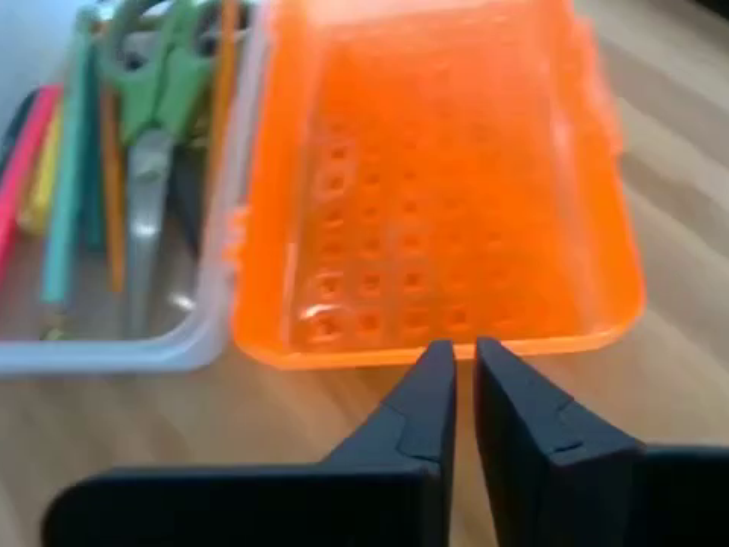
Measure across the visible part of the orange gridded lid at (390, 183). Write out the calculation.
Physical size ≈ 14.2 cm
Edges: (251, 183), (618, 183)
Size in pixels = 618 - 251 = 367 px
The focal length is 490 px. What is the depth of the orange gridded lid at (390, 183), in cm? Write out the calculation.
Depth = focal length × physical size / size in pixels = 490 × 14.2 / 367 = 19.0 cm
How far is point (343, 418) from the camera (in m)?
0.176
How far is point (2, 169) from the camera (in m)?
0.217
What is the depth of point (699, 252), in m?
0.210
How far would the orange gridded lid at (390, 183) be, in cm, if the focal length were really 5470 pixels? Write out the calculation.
Depth = focal length × physical size / size in pixels = 5470 × 14.2 / 367 = 211.6 cm
